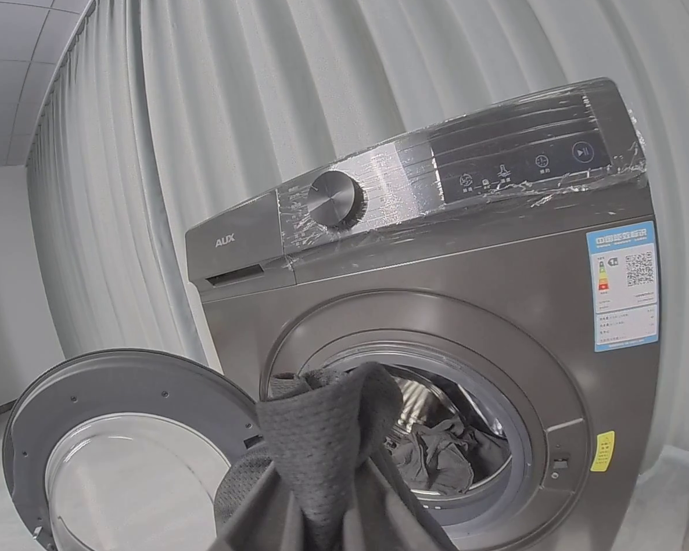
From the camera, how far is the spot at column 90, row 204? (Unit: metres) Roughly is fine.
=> 1.50 m
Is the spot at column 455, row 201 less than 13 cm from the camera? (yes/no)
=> no
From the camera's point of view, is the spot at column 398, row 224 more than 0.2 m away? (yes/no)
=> yes
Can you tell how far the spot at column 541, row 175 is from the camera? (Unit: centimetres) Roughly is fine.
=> 23 cm
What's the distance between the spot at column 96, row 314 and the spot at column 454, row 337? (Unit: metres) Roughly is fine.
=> 2.44 m
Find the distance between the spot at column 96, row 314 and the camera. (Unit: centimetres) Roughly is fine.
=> 178 cm
